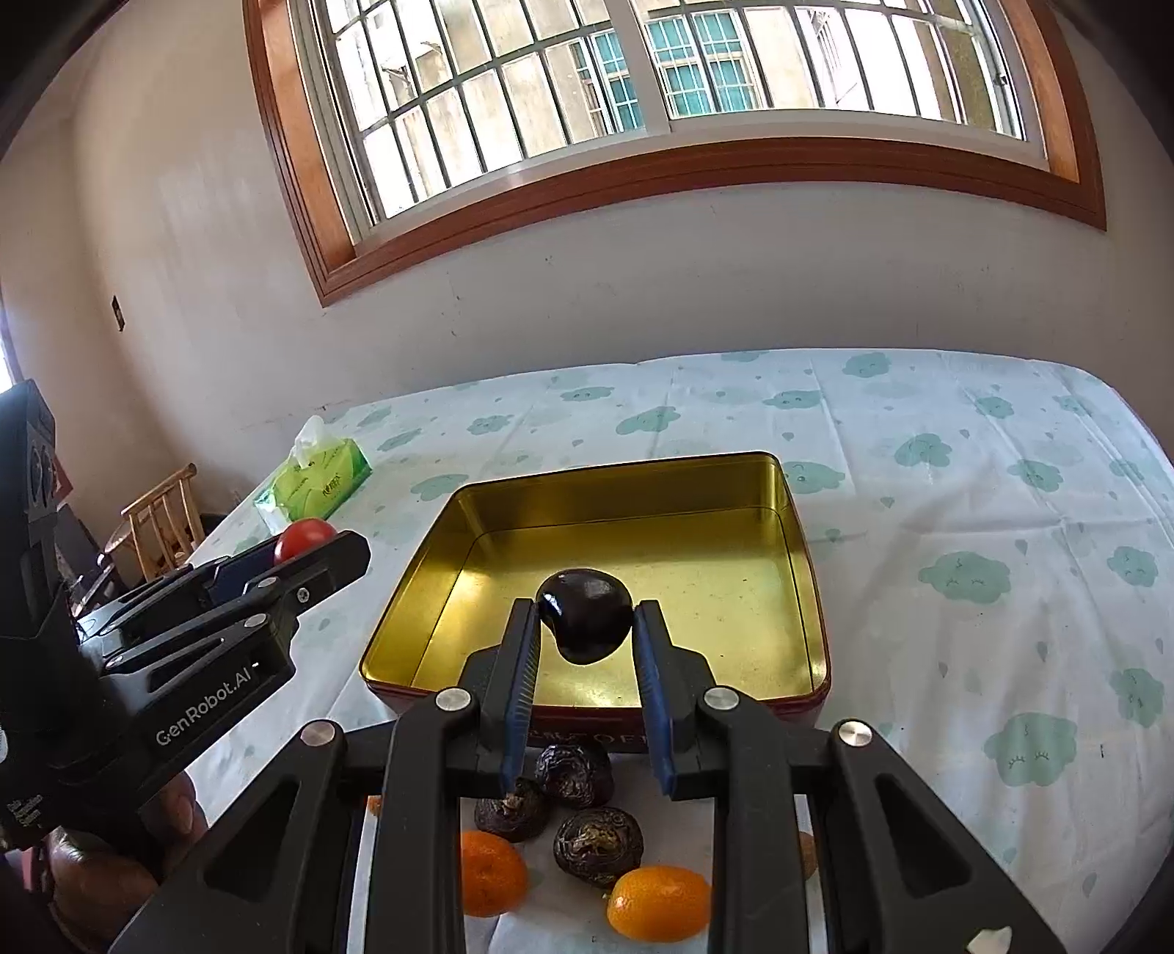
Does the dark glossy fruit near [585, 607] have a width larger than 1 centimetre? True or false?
true

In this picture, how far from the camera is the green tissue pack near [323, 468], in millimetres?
About 465 millimetres from the camera.

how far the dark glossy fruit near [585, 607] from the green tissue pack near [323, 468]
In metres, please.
roughly 0.470 metres

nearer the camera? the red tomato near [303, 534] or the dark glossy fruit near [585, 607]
The dark glossy fruit, I think.

